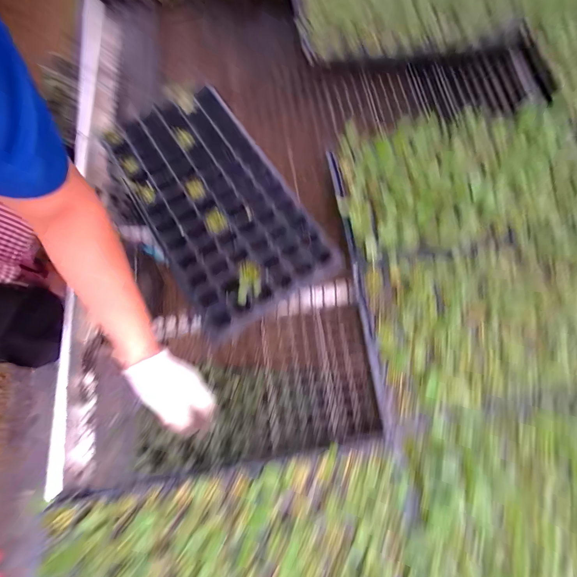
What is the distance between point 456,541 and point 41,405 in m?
1.039

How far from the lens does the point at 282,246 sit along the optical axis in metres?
0.534

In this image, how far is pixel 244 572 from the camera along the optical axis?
1.284ft

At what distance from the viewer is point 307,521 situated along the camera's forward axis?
1.370 feet

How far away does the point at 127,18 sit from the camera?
716mm

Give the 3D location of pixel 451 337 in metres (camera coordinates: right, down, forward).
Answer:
(0.273, 0.083, 0.483)

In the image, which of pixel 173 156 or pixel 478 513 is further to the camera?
pixel 173 156

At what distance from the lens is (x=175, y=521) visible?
0.408 m

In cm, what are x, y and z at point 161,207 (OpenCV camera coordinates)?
(-24.4, -15.6, 55.4)

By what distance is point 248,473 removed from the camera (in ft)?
1.454

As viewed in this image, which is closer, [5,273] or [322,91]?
[5,273]

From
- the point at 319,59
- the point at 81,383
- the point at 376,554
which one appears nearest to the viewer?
the point at 376,554

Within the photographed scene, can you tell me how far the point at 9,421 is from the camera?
82.3 cm

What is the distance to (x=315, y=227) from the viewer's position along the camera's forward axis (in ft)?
1.811

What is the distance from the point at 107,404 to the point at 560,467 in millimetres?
1065

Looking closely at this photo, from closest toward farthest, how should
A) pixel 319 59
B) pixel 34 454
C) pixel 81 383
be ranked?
pixel 81 383 < pixel 319 59 < pixel 34 454

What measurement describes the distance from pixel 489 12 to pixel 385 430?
102.6cm

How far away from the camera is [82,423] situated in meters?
0.479

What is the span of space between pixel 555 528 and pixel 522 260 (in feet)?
1.299

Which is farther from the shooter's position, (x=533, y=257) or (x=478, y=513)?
(x=533, y=257)

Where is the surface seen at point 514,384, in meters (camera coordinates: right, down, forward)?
(0.362, 0.155, 0.463)

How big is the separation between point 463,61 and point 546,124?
253 millimetres

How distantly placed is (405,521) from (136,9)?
3.928ft
